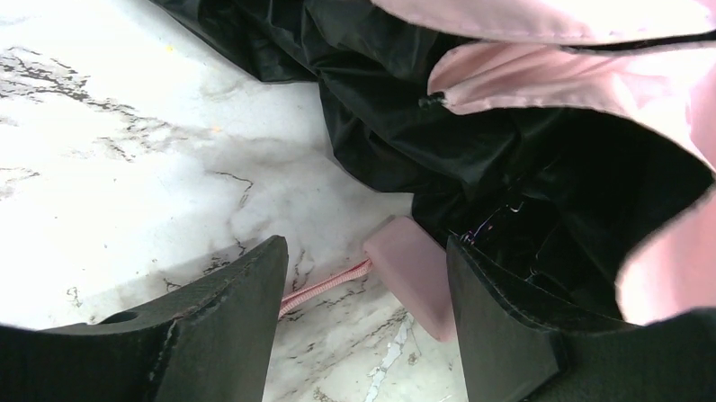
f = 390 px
Query: Which way is the pink fabric at (687, 89), left or right of the gripper jaws?
[A] left
[B] right
Result: B
Query: Am I, at my fingertips, closer than 50 millimeters to the pink strap at (356, 272)?
[A] Yes
[B] No
Result: A
Query: Tell me the distance between the camera and the pink fabric at (687, 89).
[A] 83 millimeters
[B] 151 millimeters
[C] 45 millimeters
Result: A
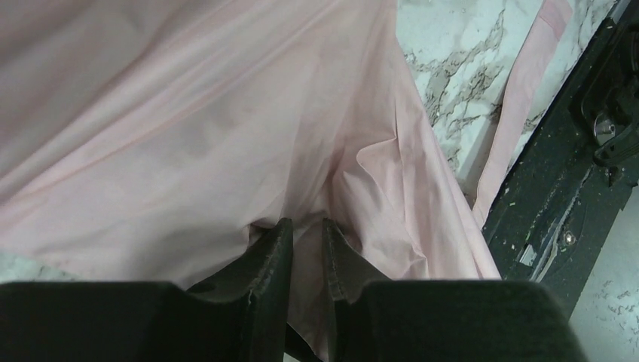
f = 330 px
Query: Which way is the pink fabric at (536, 53), left or right of the gripper jaws?
[A] right
[B] left
Result: A
Query: Tell me the distance between the camera and the pink fabric at (536, 53).
[A] 246 millimeters
[B] 95 millimeters
[C] 59 millimeters
[D] 153 millimeters
Result: A
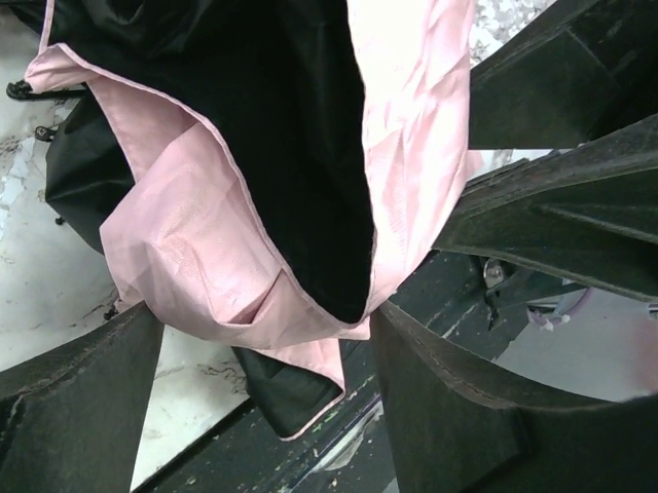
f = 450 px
Query: Which way is the pink fabric at (196, 262), left or right of the gripper jaws?
[A] left
[B] right
Result: A
Query: Tell me the distance between the camera and the pink fabric at (196, 262).
[A] 118 millimeters
[B] 228 millimeters
Result: A
